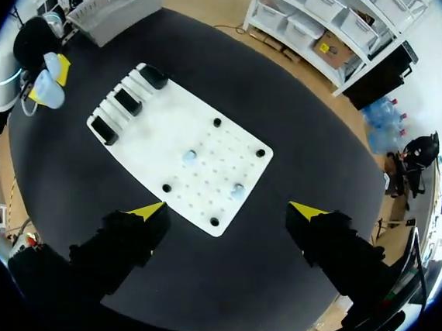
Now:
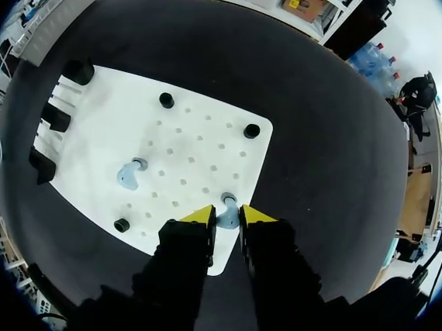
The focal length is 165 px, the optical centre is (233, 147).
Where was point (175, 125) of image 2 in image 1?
[218, 138]
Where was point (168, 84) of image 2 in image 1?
[220, 113]
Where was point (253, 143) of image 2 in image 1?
[259, 160]
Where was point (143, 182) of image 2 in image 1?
[190, 165]
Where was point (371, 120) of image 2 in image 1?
[349, 165]
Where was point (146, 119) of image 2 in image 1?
[201, 129]
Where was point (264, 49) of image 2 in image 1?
[281, 103]
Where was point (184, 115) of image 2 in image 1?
[224, 134]
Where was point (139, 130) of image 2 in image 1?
[195, 134]
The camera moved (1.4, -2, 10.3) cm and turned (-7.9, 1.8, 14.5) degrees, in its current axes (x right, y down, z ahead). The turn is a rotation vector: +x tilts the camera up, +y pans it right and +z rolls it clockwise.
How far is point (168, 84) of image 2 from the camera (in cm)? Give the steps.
In image 1: (220, 113)
Lens distortion: too large to triangulate
Depth ~ 14.2 cm
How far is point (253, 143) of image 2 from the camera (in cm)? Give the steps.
In image 1: (259, 160)
Lens distortion: small
With the camera's turn undone = (259, 160) rotated by (7.9, -1.8, -14.5) degrees = (253, 131)
Parallax in y = 131 - 143 = -12 px
Pixels from centre = 131 - 147 = -16 px
Depth = (focal length * move down - pixels from centre * move ahead) / parallax = (165 * (-2) - (-16) * 10.3) / (-12) = (-330 - (-164.8)) / (-12) = -165.2 / (-12) = 13.8 cm
